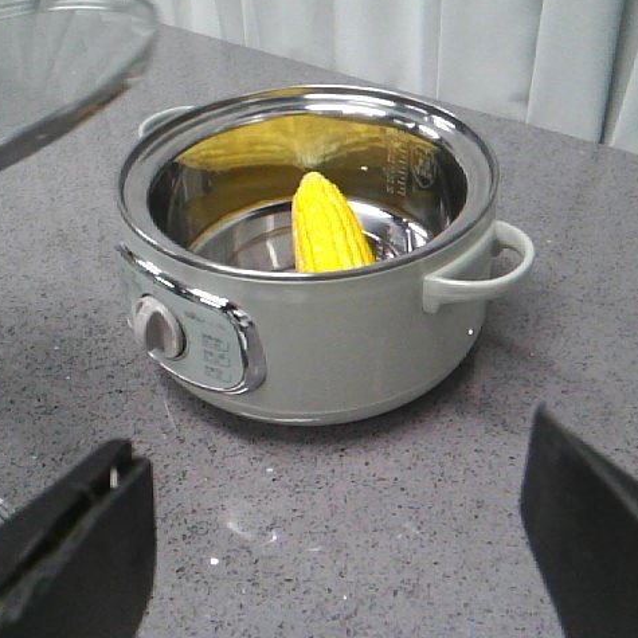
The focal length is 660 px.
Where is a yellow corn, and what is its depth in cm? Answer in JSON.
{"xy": [328, 226], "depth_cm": 43.7}
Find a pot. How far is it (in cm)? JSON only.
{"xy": [325, 343], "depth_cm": 35.5}
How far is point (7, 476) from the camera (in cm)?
40.8
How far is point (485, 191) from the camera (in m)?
0.39
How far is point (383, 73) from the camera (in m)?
0.83
